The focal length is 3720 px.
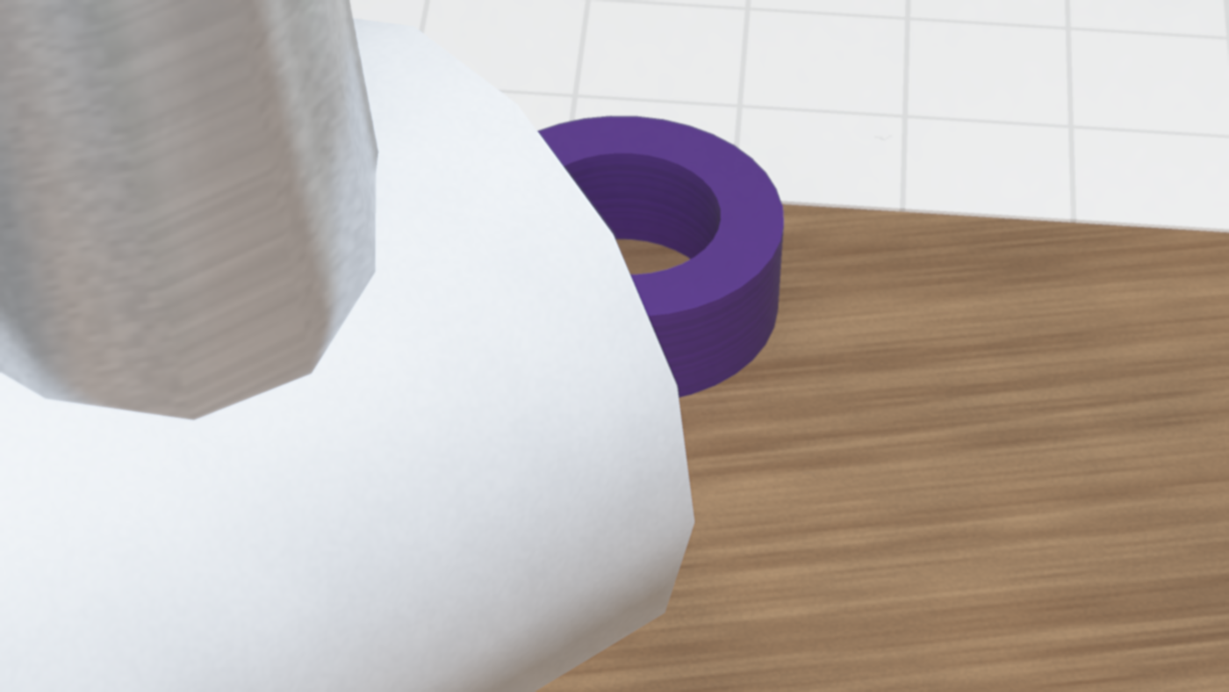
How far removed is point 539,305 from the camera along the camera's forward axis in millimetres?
377

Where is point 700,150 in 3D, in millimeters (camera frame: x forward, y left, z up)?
(633, -15, 33)

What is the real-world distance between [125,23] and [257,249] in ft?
0.094

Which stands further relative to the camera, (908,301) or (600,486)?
(908,301)

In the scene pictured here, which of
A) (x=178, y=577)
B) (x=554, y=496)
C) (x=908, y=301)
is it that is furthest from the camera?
(x=908, y=301)

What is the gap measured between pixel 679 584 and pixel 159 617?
0.235 meters

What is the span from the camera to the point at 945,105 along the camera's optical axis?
0.673m

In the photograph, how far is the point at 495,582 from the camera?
1.240 feet

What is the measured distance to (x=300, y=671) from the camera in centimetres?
36.4

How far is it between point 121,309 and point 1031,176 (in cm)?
33.2

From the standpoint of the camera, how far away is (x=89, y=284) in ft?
1.144

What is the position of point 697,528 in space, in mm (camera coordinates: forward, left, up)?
(591, -13, -29)

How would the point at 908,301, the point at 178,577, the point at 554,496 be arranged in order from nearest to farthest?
the point at 178,577
the point at 554,496
the point at 908,301

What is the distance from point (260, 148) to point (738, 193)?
278mm

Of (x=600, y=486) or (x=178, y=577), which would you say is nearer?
(x=178, y=577)

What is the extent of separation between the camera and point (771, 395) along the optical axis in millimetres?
615

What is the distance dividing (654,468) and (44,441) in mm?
68

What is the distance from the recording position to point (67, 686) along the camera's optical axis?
34.8cm

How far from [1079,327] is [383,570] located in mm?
282

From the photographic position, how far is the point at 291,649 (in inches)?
14.27

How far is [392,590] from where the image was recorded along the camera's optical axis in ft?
1.210

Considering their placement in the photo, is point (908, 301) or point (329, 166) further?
point (908, 301)

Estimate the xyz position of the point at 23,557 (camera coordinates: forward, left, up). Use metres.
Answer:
(0.346, 0.055, -0.020)
